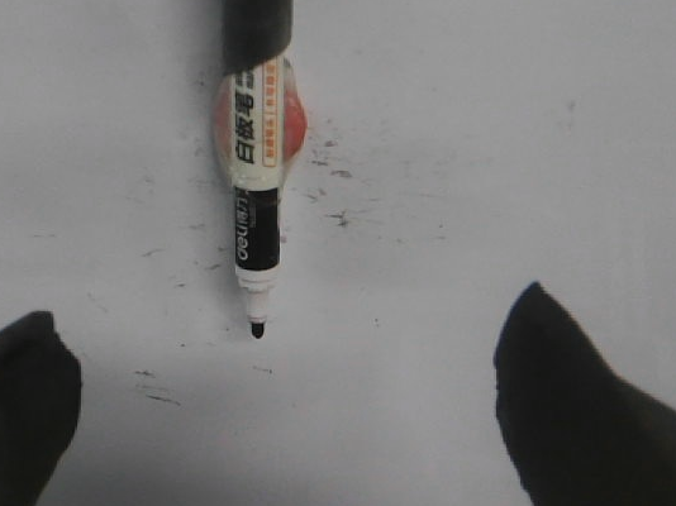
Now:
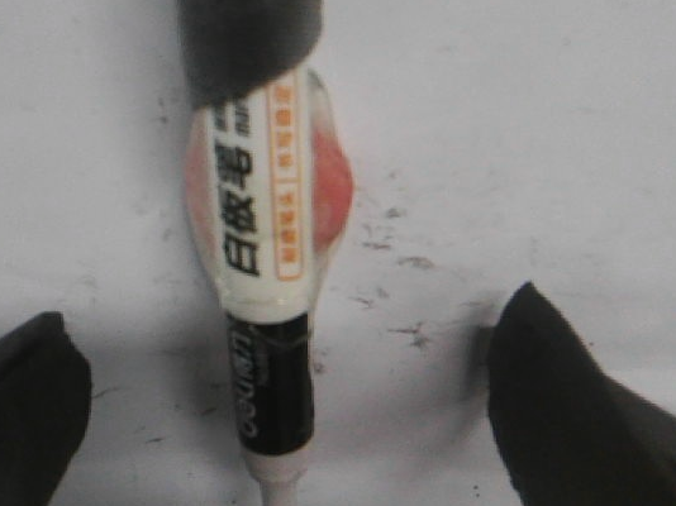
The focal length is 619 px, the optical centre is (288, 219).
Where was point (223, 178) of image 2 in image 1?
[238, 110]
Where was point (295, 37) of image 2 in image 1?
[277, 41]
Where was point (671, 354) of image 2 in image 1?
[485, 234]
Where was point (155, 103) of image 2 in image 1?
[196, 73]
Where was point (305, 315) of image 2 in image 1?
[276, 189]
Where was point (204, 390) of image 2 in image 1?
[213, 252]
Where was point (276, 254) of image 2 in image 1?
[263, 152]
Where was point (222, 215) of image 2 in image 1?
[236, 130]
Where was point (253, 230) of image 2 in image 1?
[252, 138]
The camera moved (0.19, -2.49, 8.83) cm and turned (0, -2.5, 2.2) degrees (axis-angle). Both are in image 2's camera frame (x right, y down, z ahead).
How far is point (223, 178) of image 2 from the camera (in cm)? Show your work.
In image 1: (238, 110)
Lens distortion: small
Without the rotation = (238, 110) rotated by (0, 2.5, -2.2) degrees = (261, 112)
Disparity in y = 112 − 178 = -66 px
Pixels from centre = 112 − 219 = -107 px
Depth = (focal length × move down − pixels from centre × move ahead) / disparity = (619 × (-2.49) − (-107) × 8.83) / (-66) = (-1541.31 − (-944.81)) / (-66) = -596.5 / (-66) = 9.0 cm
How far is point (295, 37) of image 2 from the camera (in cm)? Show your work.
In image 1: (277, 41)
Lens distortion: small
Without the rotation = (277, 41) rotated by (0, 2.5, -2.2) degrees = (297, 41)
Disparity in y = 41 − 37 = 4 px, too small to triangulate
Estimated depth ≈ 8.3 cm
